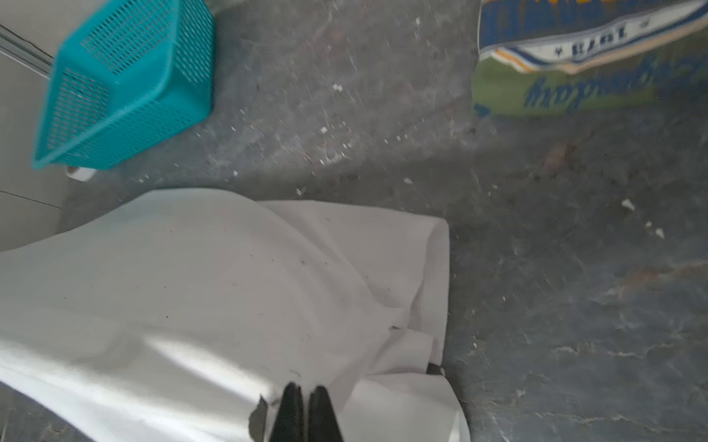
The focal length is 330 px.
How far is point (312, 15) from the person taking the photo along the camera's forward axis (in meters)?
0.445

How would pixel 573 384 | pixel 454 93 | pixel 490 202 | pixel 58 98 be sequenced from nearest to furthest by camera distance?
pixel 573 384 → pixel 490 202 → pixel 454 93 → pixel 58 98

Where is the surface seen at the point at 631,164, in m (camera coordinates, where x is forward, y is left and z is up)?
(0.273, -0.203, 0.040)

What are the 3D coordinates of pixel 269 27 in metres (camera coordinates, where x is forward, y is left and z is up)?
(0.474, 0.128, 0.272)

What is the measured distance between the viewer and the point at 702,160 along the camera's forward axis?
0.260 metres

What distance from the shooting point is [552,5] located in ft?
0.970

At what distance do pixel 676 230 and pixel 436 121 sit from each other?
187 mm

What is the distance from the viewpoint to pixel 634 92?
0.856ft

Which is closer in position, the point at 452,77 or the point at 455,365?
the point at 455,365

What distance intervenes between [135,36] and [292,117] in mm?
403

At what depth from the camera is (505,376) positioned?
10.61 inches

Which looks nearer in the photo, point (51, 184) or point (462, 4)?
point (462, 4)

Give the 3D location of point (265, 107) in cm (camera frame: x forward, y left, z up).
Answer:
(43.6, 12.3, 14.6)

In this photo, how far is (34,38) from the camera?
601 mm

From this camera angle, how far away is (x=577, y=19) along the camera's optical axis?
0.945 ft

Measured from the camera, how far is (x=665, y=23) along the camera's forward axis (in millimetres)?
256

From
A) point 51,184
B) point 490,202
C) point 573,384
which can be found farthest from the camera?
point 51,184

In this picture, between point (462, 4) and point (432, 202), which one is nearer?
point (432, 202)

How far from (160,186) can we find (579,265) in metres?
0.524

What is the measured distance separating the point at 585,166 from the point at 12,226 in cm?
92.7

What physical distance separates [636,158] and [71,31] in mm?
897

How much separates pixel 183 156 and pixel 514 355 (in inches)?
18.80

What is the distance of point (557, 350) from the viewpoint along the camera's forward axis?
0.262 meters
